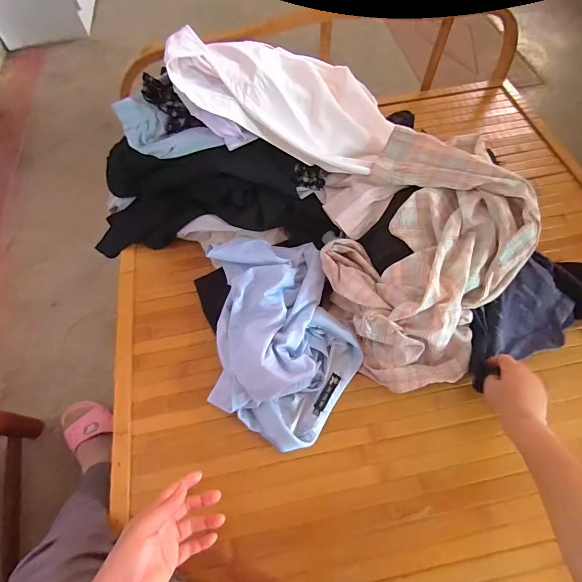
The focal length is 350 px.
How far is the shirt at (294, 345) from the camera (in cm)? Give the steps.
Endpoints: (284, 247), (284, 452)
Actual size ≈ 32.9 cm
Size in pixels = 452 − 247 = 205 px
Distance = focal length × actual size ÷ size in pixels = 350 × 32.9 ÷ 205 = 56.2 cm
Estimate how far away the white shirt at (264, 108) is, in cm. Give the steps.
Endpoints: (169, 76), (394, 128)
Actual size ≈ 38.2 cm
Size in pixels = √((394 − 169)² + (128 − 76)²) = 231 px
Distance = focal length × actual size ÷ size in pixels = 350 × 38.2 ÷ 231 = 57.9 cm
